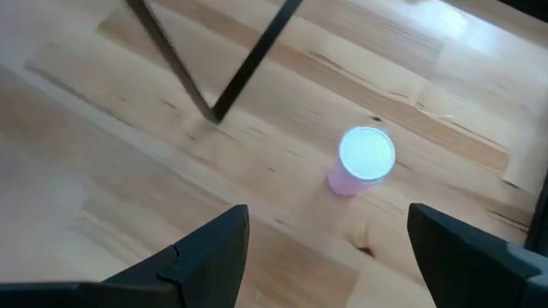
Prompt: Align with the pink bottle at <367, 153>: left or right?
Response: Right

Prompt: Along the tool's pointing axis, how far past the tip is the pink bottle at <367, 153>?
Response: Roughly 44 millimeters

